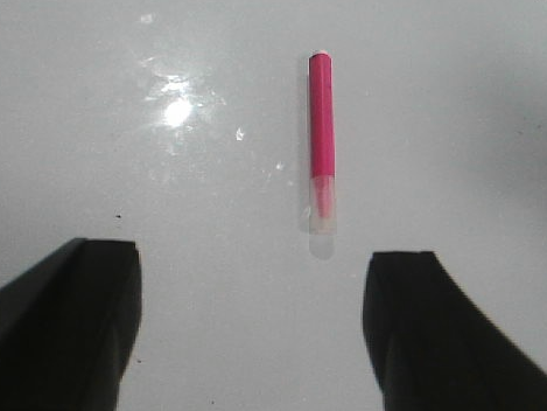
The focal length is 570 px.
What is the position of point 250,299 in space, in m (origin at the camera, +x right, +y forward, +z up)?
(-0.014, 0.338, -0.054)

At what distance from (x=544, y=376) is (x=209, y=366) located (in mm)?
259

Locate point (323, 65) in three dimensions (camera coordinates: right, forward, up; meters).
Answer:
(0.034, 0.386, 0.095)

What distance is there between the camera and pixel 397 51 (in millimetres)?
419

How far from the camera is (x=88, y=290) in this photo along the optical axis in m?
0.098

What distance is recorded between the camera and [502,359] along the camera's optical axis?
3.40 inches

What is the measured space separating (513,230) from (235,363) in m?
0.200

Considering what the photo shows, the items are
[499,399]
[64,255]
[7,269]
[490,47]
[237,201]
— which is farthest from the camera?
[490,47]

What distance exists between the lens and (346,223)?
1.196ft

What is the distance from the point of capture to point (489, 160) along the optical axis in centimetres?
39.8

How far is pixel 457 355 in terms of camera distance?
0.087 m

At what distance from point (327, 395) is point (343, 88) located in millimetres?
201

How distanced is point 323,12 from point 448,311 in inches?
14.36

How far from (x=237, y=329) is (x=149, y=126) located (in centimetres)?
13.9

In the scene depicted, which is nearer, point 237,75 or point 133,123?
point 133,123

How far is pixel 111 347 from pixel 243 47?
336mm

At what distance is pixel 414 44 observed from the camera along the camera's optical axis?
42.5 centimetres

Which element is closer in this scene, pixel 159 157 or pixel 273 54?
pixel 159 157

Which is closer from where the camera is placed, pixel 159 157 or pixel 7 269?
pixel 7 269

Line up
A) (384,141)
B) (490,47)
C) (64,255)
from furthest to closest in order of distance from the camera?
(490,47), (384,141), (64,255)

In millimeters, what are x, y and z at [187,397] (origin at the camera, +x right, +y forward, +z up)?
(-46, 316, -101)

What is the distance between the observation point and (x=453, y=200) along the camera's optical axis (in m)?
0.383

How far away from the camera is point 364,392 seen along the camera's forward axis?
331 mm
